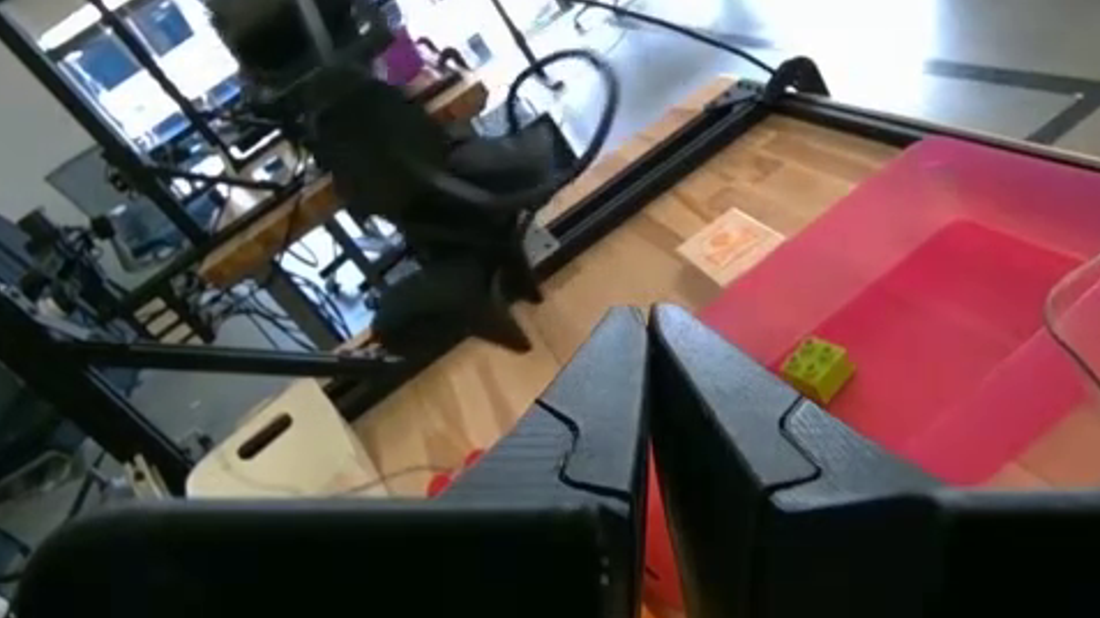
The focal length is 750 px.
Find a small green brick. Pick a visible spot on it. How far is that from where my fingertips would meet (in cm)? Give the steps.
Where the fingertips would meet: pixel (661, 350), depth ≈ 10.9 cm
Small green brick: pixel (817, 370), depth ≈ 47.5 cm
Forward = object depth - fingertip depth = 47.5 - 10.9 = 36.6 cm
Right of the fingertips ≈ 13.4 cm
Down from the fingertips ≈ 7.5 cm
Distance = √(forward² + right² + down²) = √(36.6² + 13.4² + 7.5²) = 39.7 cm
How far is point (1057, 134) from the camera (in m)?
2.01
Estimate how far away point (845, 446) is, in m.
0.07
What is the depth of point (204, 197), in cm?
200.8
